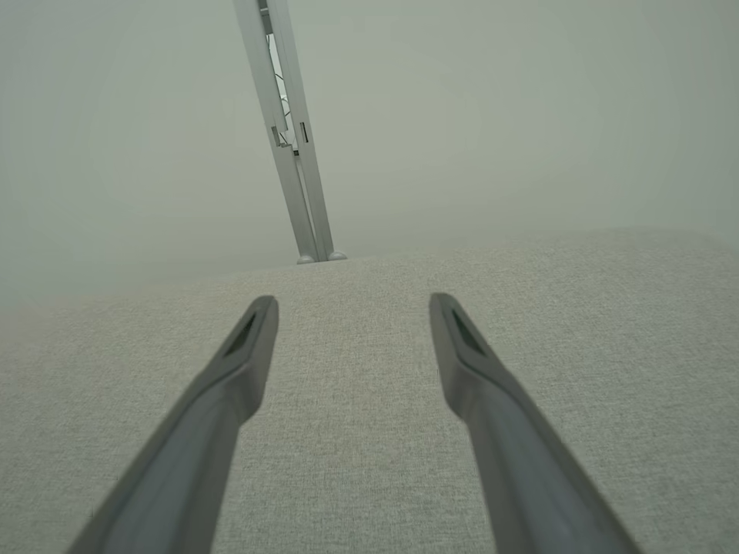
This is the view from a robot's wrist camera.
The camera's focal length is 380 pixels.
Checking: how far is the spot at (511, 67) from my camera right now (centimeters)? 61.2 cm
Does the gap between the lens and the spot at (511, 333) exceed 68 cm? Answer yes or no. no
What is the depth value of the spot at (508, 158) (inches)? 26.9 in
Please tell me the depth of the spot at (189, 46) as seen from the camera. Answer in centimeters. 60.2 cm
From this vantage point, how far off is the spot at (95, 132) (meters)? 0.673 m
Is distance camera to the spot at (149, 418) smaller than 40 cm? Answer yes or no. yes
